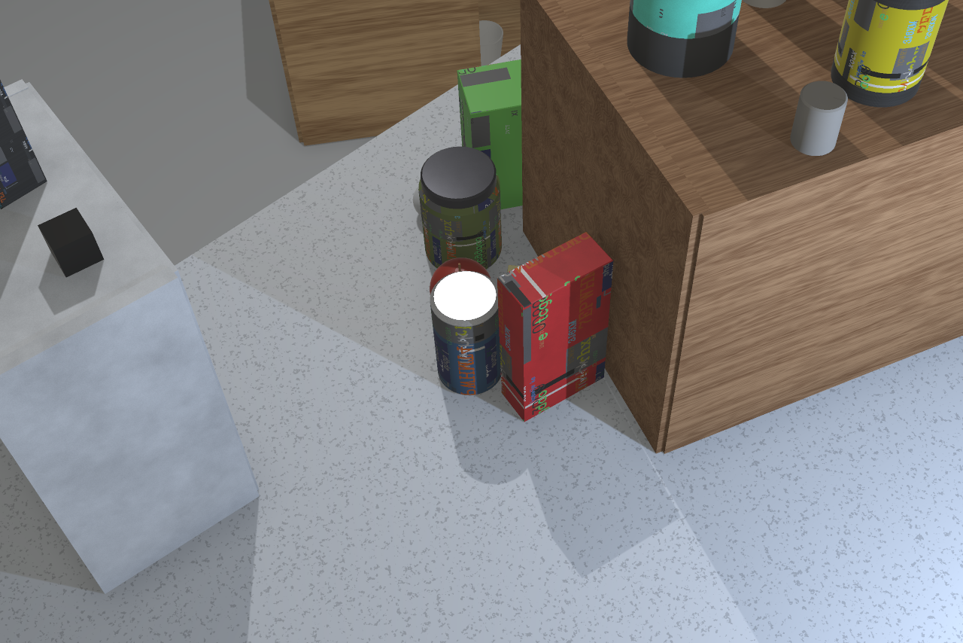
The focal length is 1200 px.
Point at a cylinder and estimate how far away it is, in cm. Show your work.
Pixel: (818, 117)
Endpoints: (808, 155), (828, 81)
Apparent span = √((828 - 808)² + (155 - 81)²) = 77 px
Real span ≈ 5.6 cm
Distance from the camera = focal length · real span / apparent span = 1200 · 5.6 / 77 = 87.3 cm
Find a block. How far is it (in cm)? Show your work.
Pixel: (71, 242)
Endpoints: (58, 216), (83, 268)
Apparent span = √((83 - 58)² + (268 - 216)²) = 58 px
Real span ≈ 4.1 cm
Distance from the camera = focal length · real span / apparent span = 1200 · 4.1 / 58 = 84.8 cm
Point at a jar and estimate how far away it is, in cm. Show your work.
Pixel: (460, 206)
Endpoints: (457, 147), (461, 256)
Apparent span = √((461 - 457)² + (256 - 147)²) = 109 px
Real span ≈ 11.3 cm
Distance from the camera = focal length · real span / apparent span = 1200 · 11.3 / 109 = 124.4 cm
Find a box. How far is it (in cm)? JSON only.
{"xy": [554, 324], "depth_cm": 107.6}
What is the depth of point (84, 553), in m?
1.02
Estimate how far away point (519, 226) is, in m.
1.33
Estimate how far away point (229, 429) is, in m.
1.03
